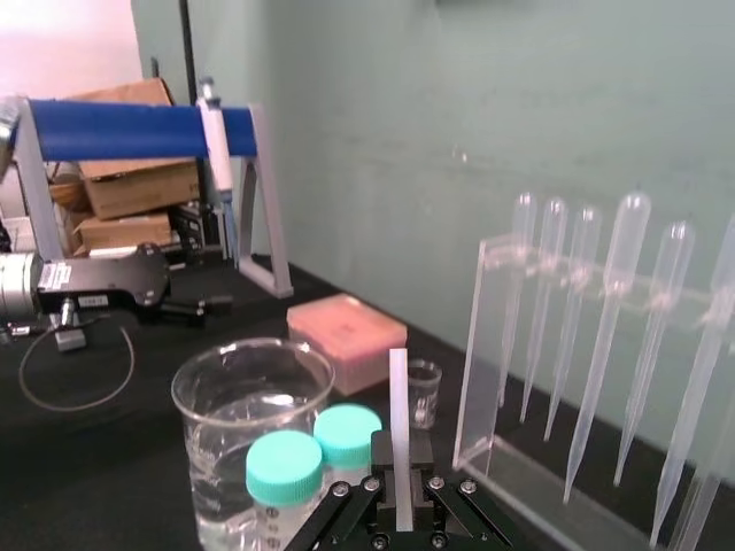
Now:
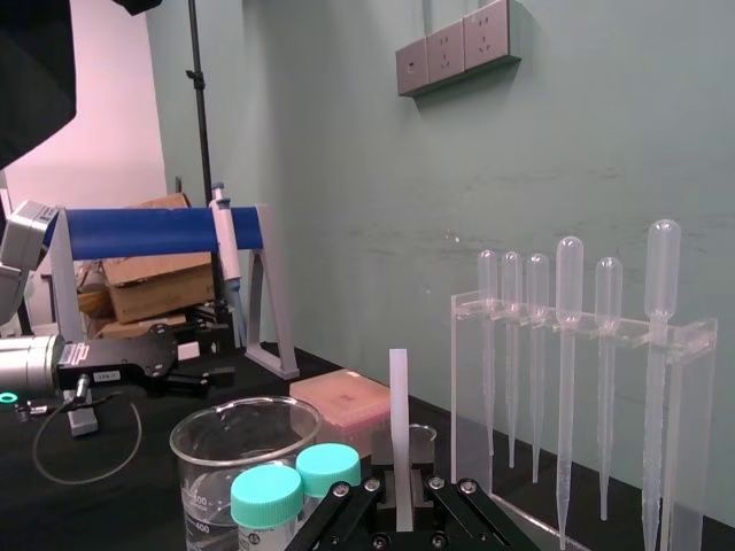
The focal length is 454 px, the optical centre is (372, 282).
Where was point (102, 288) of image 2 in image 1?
[77, 180]
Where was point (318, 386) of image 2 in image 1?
[317, 313]
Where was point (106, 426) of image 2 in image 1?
[94, 342]
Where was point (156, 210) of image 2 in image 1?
[136, 107]
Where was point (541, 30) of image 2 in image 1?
out of view
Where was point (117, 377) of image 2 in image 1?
[105, 302]
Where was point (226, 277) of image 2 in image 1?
[217, 187]
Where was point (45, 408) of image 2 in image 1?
[27, 329]
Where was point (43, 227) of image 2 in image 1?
[5, 133]
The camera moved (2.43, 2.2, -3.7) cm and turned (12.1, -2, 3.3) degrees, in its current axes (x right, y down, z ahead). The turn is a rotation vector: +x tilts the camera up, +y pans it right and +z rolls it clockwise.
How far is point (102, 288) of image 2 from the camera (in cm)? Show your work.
In image 1: (77, 180)
Lens distortion: small
Corrected for the turn = (77, 180) rotated by (-12.1, 2, -3.3) degrees = (102, 294)
Parallax in y = 294 - 288 = 6 px, too small to triangulate
Depth by eye: about 191.8 cm
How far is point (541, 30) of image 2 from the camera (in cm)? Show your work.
In image 1: out of view, so can't triangulate
Depth by eye: about 68.4 cm
